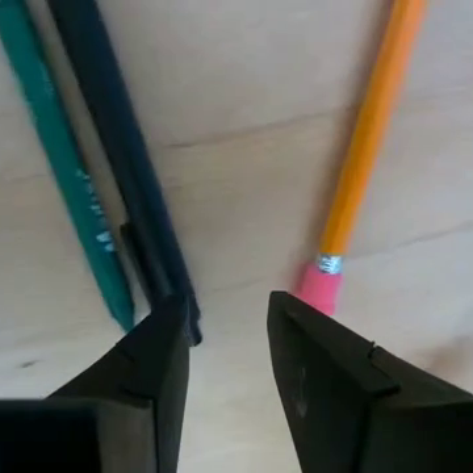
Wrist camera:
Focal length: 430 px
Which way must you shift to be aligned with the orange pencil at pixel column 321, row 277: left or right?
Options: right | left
right
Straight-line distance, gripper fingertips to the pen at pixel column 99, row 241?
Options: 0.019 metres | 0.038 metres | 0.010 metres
0.038 metres
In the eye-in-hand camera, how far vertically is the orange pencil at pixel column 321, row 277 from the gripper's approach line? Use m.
up 0.002 metres
